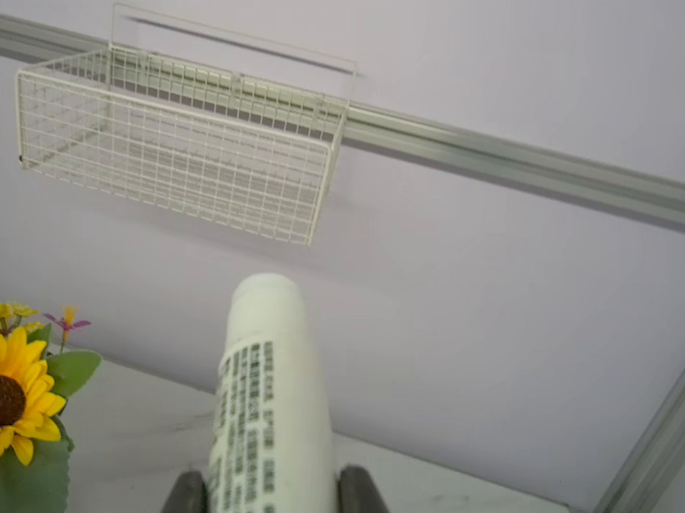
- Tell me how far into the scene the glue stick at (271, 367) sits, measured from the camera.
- 0.102 m
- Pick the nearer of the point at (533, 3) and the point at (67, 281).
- the point at (533, 3)
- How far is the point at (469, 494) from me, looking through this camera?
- 0.655 m
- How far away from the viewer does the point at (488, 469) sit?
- 0.693 m
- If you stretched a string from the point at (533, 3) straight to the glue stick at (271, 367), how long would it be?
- 0.474 m
